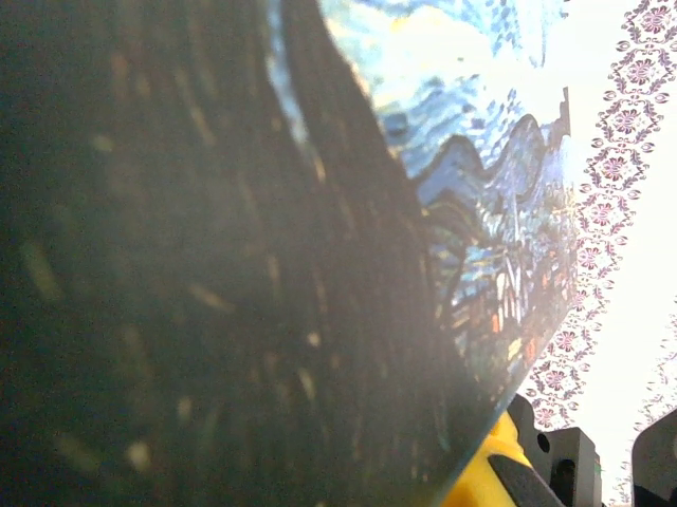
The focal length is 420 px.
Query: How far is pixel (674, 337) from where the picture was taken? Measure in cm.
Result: 52.2 cm
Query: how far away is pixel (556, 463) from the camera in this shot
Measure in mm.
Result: 138 mm
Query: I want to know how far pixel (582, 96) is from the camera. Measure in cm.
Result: 54.0 cm
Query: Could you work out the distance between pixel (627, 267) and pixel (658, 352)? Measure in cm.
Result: 11.5 cm
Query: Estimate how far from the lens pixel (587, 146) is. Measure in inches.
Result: 21.4 in
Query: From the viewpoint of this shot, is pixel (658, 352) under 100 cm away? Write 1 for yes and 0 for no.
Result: 1
